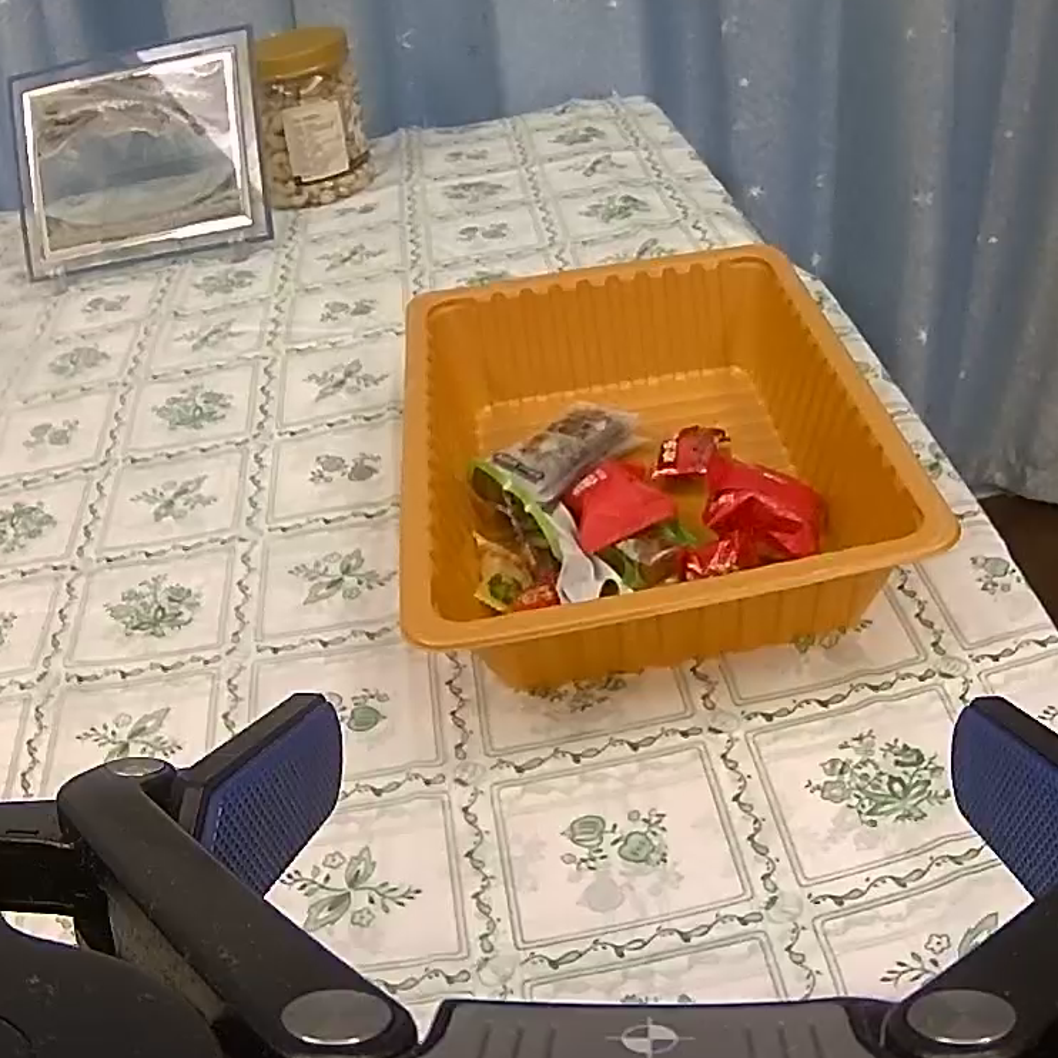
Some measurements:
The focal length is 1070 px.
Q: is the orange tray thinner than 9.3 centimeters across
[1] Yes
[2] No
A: [2] No
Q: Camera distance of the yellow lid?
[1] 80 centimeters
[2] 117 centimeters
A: [1] 80 centimeters
